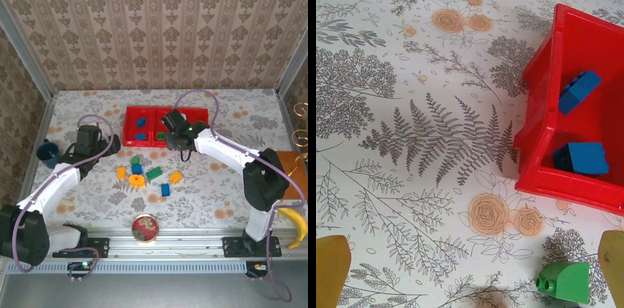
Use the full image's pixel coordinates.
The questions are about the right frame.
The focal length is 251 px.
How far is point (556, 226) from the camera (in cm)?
24.9
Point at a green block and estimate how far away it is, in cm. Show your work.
Position in the image: (563, 280)
Endpoints: (536, 279), (588, 283)
Span in the image = sqrt((588 - 536)^2 + (283 - 279)^2) = 52 px
Actual span ≈ 4.2 cm
Depth = focal length * actual span / span in the image = 251 * 4.2 / 52 = 20.3 cm
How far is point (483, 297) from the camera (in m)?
0.213
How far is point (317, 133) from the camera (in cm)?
23.2
